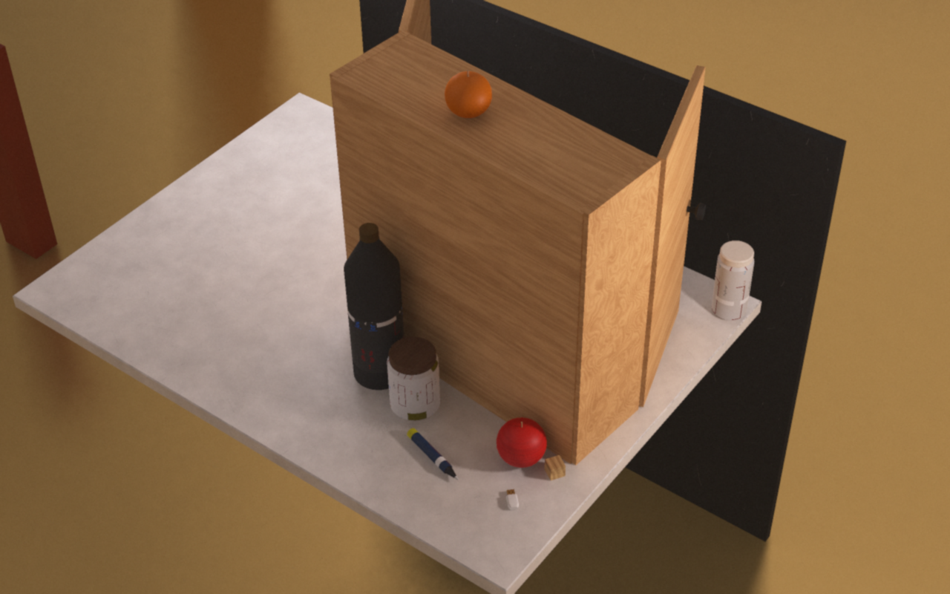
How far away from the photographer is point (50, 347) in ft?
12.606

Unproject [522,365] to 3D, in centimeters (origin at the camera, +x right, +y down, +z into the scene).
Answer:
(7.2, 10.5, 230.9)

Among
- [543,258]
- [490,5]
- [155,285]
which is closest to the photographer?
[543,258]

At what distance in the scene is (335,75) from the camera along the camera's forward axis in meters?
2.258

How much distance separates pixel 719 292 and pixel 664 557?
0.970 meters

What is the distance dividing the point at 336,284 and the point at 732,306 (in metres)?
0.696

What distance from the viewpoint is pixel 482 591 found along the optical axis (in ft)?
10.732

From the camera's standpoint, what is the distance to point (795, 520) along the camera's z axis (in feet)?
11.164

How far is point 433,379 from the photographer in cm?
238.2

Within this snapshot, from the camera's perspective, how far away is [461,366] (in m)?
2.434

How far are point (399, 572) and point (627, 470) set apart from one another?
0.597 meters

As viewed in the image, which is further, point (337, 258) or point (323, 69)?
point (323, 69)

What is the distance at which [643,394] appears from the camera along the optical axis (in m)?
2.424

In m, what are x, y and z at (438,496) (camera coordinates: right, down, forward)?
(-0.057, 0.307, 2.316)

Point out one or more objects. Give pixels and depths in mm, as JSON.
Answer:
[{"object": "bottle", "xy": [372, 307], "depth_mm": 2355}, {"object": "cube", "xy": [554, 468], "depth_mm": 2322}]

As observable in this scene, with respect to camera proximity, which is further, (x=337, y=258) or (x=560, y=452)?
(x=337, y=258)

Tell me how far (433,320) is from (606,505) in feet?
3.850

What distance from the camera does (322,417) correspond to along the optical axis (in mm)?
2439
